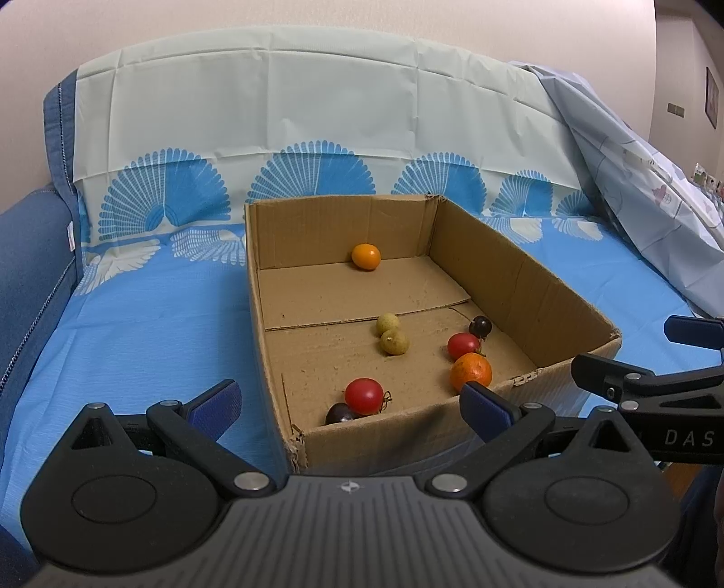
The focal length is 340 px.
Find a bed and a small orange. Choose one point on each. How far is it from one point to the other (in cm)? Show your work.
Bed: at (136, 316), depth ≈ 39.7 cm
Small orange: at (365, 256), depth ≈ 46.5 cm
Gap across the image ≈ 32.7 cm
Depth gap = 46.5 − 39.7 = 6.8 cm
Distance = √(gap across the image² + depth gap²) = √(32.7² + 6.8²) = 33.4 cm
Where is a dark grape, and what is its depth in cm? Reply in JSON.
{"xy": [340, 412], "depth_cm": 26.2}
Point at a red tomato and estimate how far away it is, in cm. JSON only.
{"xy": [363, 394], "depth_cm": 27.0}
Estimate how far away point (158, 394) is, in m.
0.304
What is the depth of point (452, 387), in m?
0.309
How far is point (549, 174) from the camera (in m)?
0.811
